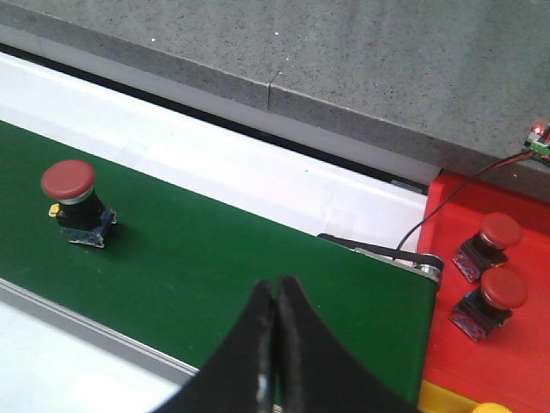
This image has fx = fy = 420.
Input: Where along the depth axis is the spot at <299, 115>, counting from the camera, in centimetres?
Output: 50.6 centimeters.
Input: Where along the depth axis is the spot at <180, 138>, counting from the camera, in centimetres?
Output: 56.3 centimeters.
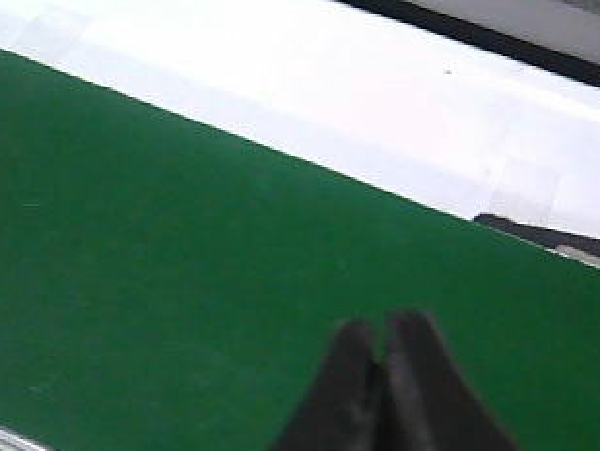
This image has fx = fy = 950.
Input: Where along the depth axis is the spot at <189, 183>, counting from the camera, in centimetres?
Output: 39.9 centimeters.
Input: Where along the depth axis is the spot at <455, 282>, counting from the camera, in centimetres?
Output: 37.3 centimeters.
